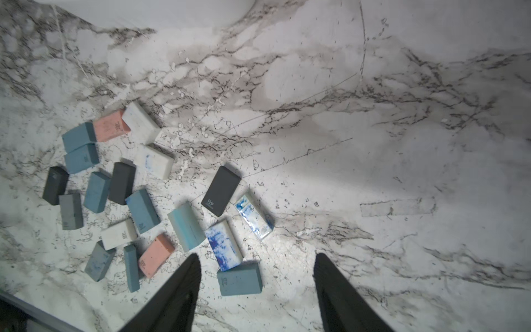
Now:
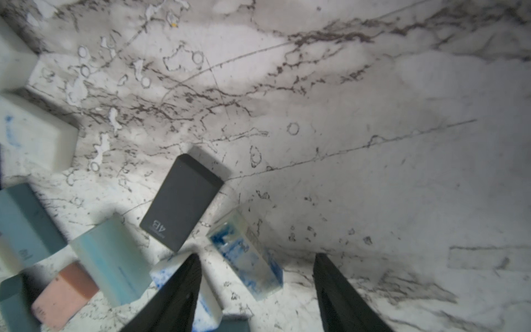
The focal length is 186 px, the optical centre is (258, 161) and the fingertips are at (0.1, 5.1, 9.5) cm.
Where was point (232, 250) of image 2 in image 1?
[246, 211]
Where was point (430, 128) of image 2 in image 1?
[333, 143]
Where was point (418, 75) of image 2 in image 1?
[322, 121]
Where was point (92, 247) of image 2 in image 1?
[177, 216]
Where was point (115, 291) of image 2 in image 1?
[187, 241]
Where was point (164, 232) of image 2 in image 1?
[212, 205]
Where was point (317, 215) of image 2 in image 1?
[288, 192]
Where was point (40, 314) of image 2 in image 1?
[142, 266]
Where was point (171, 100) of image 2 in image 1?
[216, 142]
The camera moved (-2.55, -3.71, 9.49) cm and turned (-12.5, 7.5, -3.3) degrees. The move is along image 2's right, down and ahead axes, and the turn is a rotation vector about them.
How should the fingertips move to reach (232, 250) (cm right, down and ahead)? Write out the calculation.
Same point in image 1: (246, 211)
Lens distortion: small
Without the rotation = (246, 211) rotated by (12.5, -7.5, 3.3) degrees = (220, 168)
Shift in y = 168 - 250 = -82 px
Pixels from centre = 168 - 161 = 7 px
Depth = (focal length * move down - pixels from centre * move ahead) / shift = (186 * (-3.71) - 7 * 9.49) / (-82) = (-690.06 - 66.43) / (-82) = -756.49 / (-82) = 9.2 cm
Right of the camera ≈ -1.3 cm
Down from the camera ≈ 4.1 cm
From the fingertips = (right, down, depth) - fingertips = (-1.3, 4.1, 9.2) - (0.1, 5.1, 9.5) = (-1.4, -1.0, -0.3) cm
Between the fingers? yes
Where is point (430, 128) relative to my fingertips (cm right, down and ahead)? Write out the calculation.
Same point in image 1: (333, 143)
Lens distortion: small
Without the rotation = (333, 143) rotated by (12.5, -7.5, 3.3) degrees = (311, 106)
Shift in x = 311 - 430 = -119 px
Pixels from centre = 311 - 258 = 53 px
Depth = (focal length * move right - pixels from centre * move ahead) / shift = (186 * (-2.55) - 53 * 9.49) / (-119) = (-474.3 - 502.97) / (-119) = -977.27 / (-119) = 8.2 cm
Right of the camera ≈ 7.6 cm
Down from the camera ≈ -1.3 cm
From the fingertips = (right, down, depth) - fingertips = (7.6, -1.3, 8.2) - (0.1, 5.1, 9.5) = (7.5, -6.4, -1.3) cm
Between the fingers? no
